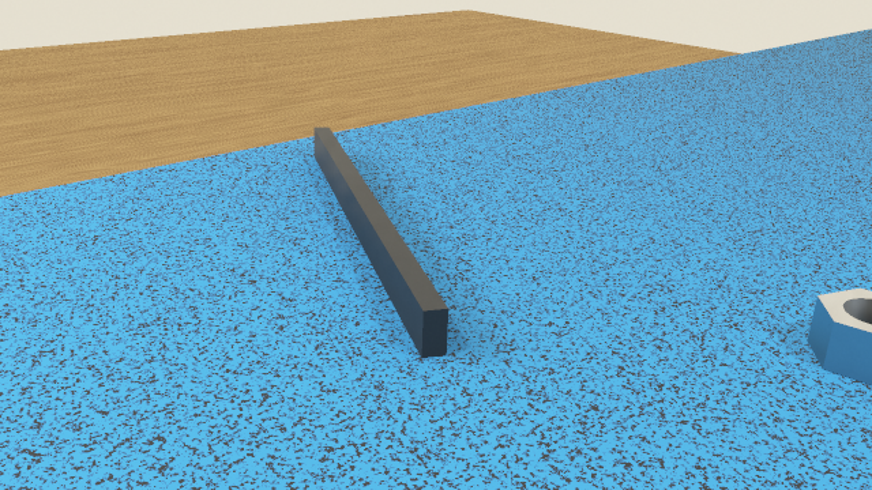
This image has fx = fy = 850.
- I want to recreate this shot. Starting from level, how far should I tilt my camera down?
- 22 deg.
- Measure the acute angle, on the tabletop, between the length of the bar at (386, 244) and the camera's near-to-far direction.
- 17 deg.
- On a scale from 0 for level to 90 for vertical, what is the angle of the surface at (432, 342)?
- 90 deg.
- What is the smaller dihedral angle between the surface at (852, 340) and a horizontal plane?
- 90 deg.
